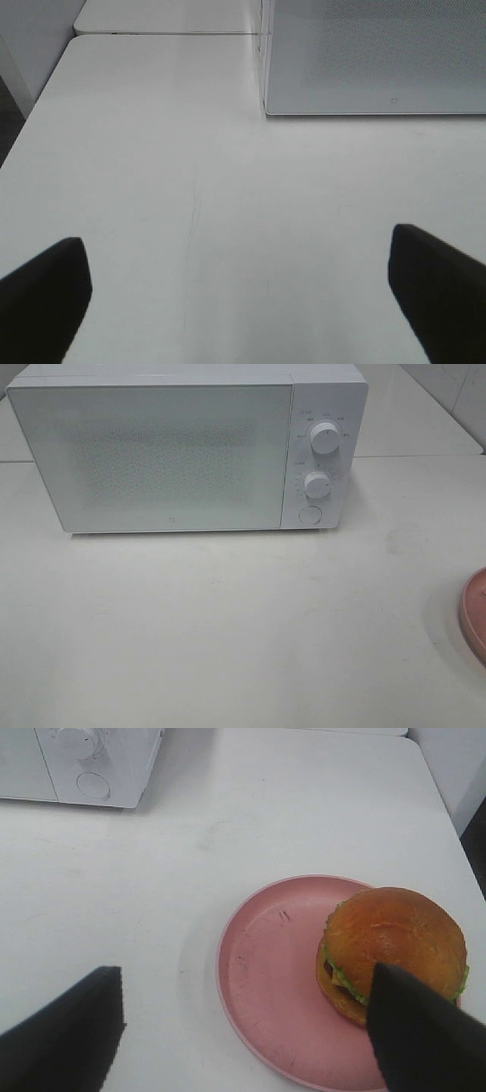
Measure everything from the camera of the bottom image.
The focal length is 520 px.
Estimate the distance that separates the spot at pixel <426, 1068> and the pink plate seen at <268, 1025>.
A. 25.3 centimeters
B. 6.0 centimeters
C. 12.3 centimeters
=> A.
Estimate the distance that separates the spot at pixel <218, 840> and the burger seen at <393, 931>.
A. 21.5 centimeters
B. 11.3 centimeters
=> A.
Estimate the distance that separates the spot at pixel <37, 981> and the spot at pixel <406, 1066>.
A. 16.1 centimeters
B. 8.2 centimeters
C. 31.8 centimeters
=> C.
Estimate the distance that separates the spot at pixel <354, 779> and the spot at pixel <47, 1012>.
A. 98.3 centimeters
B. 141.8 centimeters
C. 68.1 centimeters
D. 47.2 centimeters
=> D.
